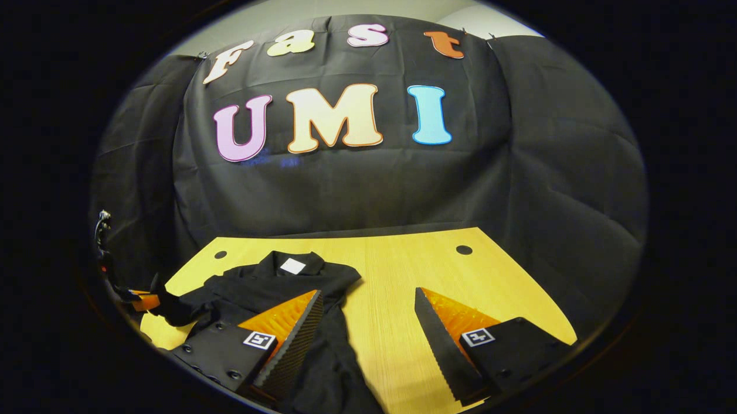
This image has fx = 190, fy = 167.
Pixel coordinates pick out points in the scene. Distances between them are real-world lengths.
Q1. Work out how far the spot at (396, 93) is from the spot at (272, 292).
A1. 812mm

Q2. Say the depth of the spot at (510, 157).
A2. 736mm

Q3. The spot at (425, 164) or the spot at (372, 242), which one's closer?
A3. the spot at (372, 242)

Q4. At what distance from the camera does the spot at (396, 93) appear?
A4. 613mm

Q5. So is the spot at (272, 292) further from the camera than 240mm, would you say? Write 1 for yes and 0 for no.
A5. 1

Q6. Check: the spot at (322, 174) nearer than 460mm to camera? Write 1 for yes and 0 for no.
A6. 0

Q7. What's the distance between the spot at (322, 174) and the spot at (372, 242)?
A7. 330mm

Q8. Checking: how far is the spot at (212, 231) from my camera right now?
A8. 729mm

